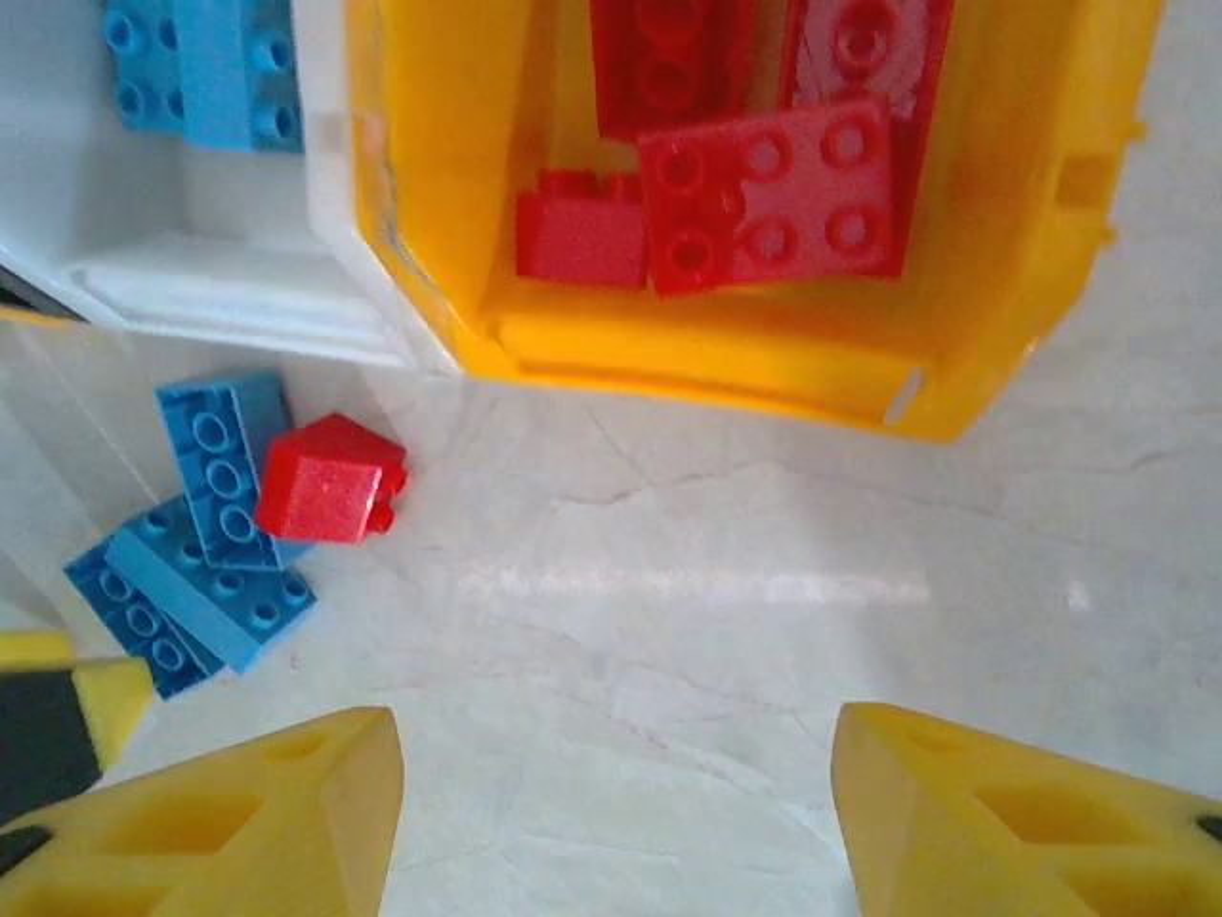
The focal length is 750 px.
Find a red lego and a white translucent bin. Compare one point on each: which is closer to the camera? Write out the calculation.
Red lego: pixel (778, 195), depth: about 14.6 cm
White translucent bin: pixel (149, 234), depth: about 23.5 cm
Comparison: 14.6 < 23.5
Closer: red lego
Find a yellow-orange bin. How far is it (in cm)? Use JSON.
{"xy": [472, 90], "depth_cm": 15.5}
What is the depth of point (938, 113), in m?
0.163
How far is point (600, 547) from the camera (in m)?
0.238
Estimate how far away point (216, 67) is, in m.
0.184
